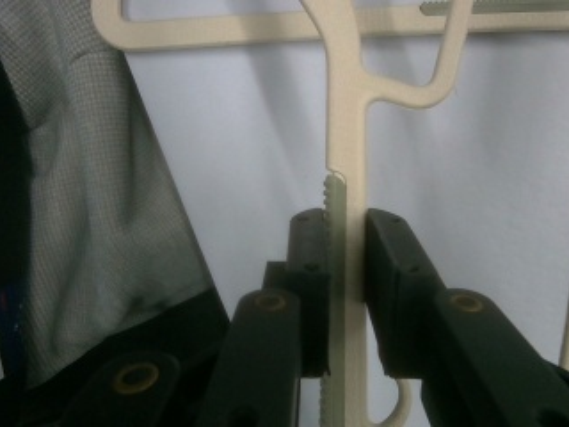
Input: Depth difference? the spot at pixel (68,185) vs. the spot at pixel (356,369). (Unit: metres)
Output: 0.137
Input: Could you estimate how far the spot at pixel (475,271) is from the camera in metres?
Output: 0.164
Input: how far is the spot at pixel (356,369) from the spot at pixel (82,278) in real life
(Unit: metres)
Output: 0.201
Input: In this image, which is closer: the spot at pixel (320,75) or the spot at pixel (111,207)?
Output: spot at pixel (320,75)
